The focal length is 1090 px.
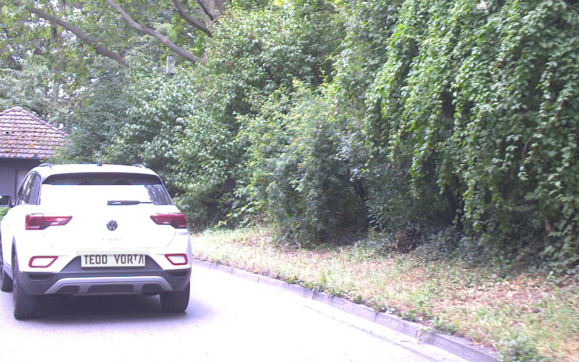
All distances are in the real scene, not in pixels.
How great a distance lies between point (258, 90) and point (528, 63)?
30.9ft

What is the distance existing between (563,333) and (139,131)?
577 inches

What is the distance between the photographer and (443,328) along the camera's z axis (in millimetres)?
9145

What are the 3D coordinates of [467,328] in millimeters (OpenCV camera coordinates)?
(1477, 1215, 9063)

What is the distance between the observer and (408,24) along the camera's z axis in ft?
41.0

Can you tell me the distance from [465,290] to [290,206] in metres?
6.37

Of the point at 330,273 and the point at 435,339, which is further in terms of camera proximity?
the point at 330,273

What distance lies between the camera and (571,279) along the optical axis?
10.4 meters

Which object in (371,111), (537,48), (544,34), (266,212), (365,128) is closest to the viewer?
(544,34)

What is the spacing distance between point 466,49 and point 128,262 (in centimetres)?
395

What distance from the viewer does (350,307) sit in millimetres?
11528

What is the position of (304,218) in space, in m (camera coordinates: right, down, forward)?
(0.23, 0.58, 16.88)

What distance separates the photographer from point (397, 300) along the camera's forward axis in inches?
420

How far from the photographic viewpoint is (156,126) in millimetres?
22262

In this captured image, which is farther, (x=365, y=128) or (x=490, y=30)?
(x=365, y=128)

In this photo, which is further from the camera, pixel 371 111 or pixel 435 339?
pixel 371 111

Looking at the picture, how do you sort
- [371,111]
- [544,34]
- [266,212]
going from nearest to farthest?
[544,34]
[371,111]
[266,212]

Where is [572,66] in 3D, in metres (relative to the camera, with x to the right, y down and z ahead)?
(2.62, -1.05, 10.12)

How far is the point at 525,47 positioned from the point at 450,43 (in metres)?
1.16

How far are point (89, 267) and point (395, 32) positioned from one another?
5.30 m

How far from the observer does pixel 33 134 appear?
130ft

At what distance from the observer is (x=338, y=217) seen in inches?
627

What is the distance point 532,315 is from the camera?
9431 millimetres
